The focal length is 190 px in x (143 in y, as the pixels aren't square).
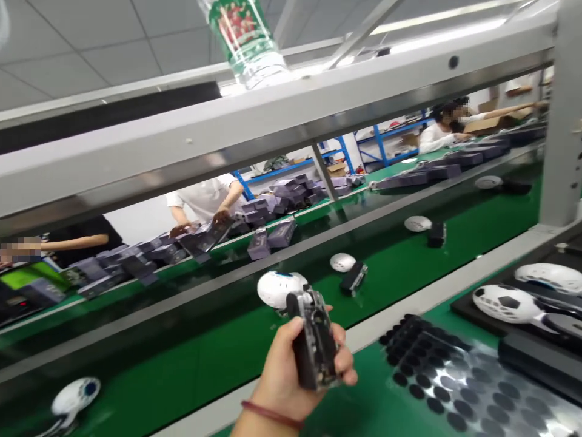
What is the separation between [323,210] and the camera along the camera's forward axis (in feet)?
4.33

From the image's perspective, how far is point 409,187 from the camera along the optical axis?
116.9 cm

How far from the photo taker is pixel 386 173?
1591 millimetres

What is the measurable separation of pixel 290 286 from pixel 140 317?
654mm

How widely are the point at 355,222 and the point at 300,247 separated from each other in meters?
0.29

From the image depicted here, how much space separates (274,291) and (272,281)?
0.65 inches

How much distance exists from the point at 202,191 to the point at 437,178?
131.6 centimetres

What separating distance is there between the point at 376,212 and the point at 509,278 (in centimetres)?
55.2

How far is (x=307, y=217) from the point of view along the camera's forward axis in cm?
116.8

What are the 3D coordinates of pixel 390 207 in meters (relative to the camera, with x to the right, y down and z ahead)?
(0.440, -0.063, 0.910)

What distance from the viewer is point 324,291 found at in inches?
18.59

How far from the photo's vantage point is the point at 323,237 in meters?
0.84

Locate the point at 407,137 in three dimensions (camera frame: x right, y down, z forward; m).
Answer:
(2.368, -2.214, 4.246)

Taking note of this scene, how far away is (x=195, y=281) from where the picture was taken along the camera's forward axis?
1.03 m

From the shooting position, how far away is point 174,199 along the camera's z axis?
1125mm

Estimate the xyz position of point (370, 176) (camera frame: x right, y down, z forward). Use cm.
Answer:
(60.5, -42.8, 156.3)

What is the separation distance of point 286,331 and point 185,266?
0.95 m

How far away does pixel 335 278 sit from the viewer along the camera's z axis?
497 mm
